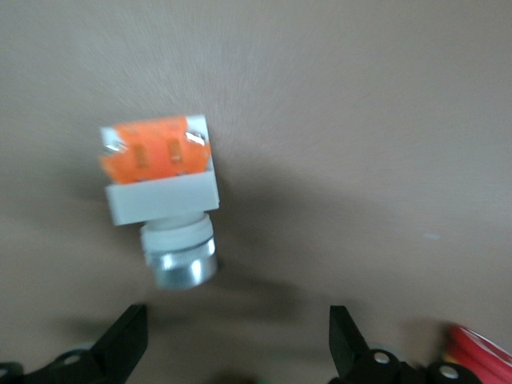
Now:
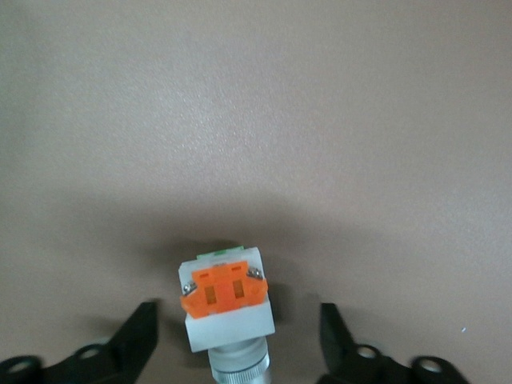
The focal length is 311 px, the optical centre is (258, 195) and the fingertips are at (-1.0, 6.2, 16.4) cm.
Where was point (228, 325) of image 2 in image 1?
[161, 193]
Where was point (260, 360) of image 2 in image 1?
[202, 243]
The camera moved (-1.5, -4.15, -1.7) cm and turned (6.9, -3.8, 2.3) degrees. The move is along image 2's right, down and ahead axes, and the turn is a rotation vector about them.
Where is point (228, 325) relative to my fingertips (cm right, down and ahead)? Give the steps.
Match in image 1: (161, 193)
Lens distortion: small
Corrected for the turn = (161, 193) rotated by (-6.9, 3.8, -2.3) degrees = (183, 234)
Shift in y = 234 − 325 = -91 px
Pixels from centre = 234 − 195 = 39 px
Depth = (focal length × move down − pixels from centre × move ahead) ÷ shift = (311 × (-4.15) − 39 × (-1.7)) ÷ (-91) = (-1290.65 − (-66.3)) ÷ (-91) = -1224.35 ÷ (-91) = 13.5 cm
Right of the camera = (x − centre x) × depth ÷ focal length = (228 − 258) × 13.5 ÷ 311 = -1.3 cm
Down from the camera = (y − centre y) × depth ÷ focal length = (325 − 195) × 13.5 ÷ 311 = 5.6 cm
From the fingertips = (right, down, depth) − fingertips = (-1.3, 5.6, 13.5) − (-1.0, 6.2, 16.4) = (-0.3, -0.6, -2.9) cm
If I closed now, would that point be between the fingertips? maybe
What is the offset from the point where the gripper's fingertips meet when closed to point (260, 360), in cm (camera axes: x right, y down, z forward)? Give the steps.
Match in image 1: (202, 243)
Lens distortion: small
Corrected for the turn = (202, 243) rotated by (-6.9, 3.8, -2.3) degrees = (225, 283)
Shift in y = 283 − 360 = -77 px
Pixels from centre = 283 − 195 = 88 px
Depth = (focal length × move down − pixels from centre × move ahead) ÷ shift = (311 × (-4.15) − 88 × (-1.7)) ÷ (-77) = (-1290.65 − (-149.6)) ÷ (-77) = -1141.05 ÷ (-77) = 14.8 cm
Right of the camera = (x − centre x) × depth ÷ focal length = (260 − 258) × 14.8 ÷ 311 = 0.1 cm
Down from the camera = (y − centre y) × depth ÷ focal length = (360 − 195) × 14.8 ÷ 311 = 7.9 cm
From the fingertips = (right, down, depth) − fingertips = (0.1, 7.9, 14.8) − (-1.0, 6.2, 16.4) = (1.1, 1.7, -1.6) cm
If I closed now, would that point be between the fingertips? maybe
